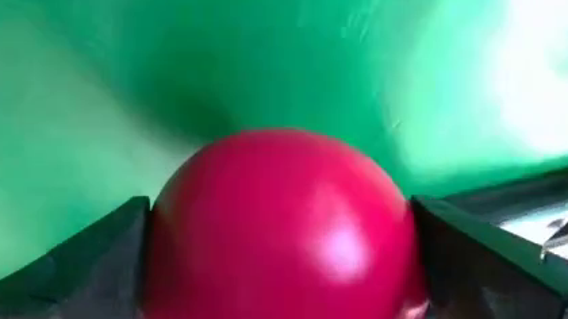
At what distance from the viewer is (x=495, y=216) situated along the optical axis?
222 mm

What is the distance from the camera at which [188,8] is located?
96mm

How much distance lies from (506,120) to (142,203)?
148 mm

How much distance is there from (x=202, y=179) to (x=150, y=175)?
5.0cm

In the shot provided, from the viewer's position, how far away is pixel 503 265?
0.248 ft

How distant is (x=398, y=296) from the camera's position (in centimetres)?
9.1

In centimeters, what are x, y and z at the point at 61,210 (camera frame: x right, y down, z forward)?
(-7.1, 1.6, 13.5)

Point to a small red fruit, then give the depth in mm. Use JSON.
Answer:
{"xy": [279, 256], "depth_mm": 83}

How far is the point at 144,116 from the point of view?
11.6 centimetres

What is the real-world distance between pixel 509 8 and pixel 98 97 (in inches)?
4.69

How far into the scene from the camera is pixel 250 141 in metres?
0.10

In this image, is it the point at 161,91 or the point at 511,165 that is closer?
the point at 161,91

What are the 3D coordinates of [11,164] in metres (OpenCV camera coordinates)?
(-0.075, 0.001, 0.114)

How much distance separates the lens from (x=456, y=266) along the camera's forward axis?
3.50 inches

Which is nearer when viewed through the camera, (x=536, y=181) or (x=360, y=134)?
(x=360, y=134)

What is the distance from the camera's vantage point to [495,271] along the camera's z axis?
7.8 centimetres

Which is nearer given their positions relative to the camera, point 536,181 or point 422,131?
point 422,131
